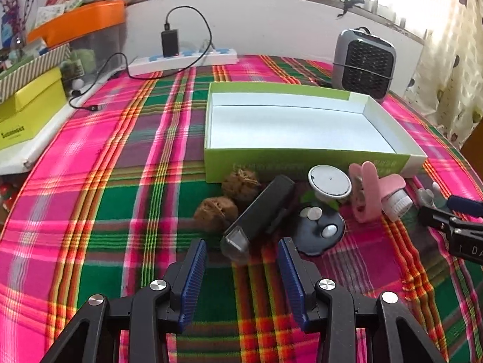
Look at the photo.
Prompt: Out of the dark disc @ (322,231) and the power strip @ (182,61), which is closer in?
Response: The dark disc is in front.

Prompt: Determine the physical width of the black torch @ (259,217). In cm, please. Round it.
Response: I'd put it at 2 centimetres.

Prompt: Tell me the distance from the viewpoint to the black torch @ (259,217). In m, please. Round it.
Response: I'd estimate 0.13 metres.

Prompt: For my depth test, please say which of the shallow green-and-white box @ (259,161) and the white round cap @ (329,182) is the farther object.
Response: The shallow green-and-white box is farther.

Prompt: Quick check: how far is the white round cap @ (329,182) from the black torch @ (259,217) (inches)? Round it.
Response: ~2 inches

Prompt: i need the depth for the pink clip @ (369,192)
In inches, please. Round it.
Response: 6 inches.

